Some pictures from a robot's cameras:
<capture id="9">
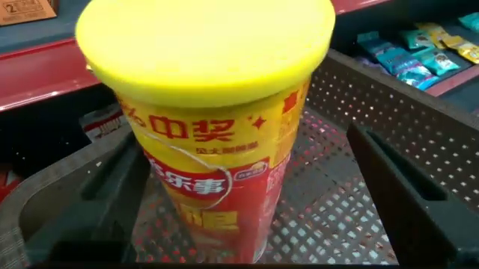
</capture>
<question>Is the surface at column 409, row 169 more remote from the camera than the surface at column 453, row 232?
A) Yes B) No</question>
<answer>A</answer>
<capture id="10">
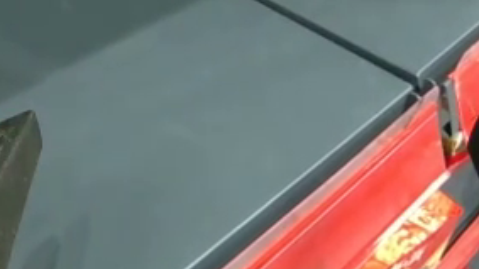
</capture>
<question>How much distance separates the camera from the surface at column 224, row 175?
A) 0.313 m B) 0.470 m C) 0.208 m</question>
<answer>C</answer>
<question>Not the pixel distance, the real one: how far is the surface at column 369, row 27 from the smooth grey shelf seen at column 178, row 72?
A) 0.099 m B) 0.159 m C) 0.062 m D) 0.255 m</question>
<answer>A</answer>
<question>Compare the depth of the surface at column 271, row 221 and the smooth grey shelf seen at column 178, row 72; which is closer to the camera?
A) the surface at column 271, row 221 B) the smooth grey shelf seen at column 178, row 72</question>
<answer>A</answer>
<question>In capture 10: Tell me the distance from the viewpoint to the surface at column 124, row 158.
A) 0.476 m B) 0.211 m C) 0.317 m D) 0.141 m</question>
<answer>B</answer>
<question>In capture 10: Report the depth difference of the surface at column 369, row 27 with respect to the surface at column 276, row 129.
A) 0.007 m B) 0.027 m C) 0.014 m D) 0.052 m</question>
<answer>D</answer>
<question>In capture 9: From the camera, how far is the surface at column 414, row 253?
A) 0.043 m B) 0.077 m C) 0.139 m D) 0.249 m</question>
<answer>B</answer>
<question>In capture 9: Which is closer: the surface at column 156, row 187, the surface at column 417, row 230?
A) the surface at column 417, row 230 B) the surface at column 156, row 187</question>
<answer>A</answer>
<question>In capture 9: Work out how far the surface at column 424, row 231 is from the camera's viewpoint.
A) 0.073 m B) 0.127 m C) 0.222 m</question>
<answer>A</answer>
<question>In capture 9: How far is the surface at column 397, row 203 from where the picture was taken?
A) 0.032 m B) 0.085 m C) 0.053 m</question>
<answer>B</answer>
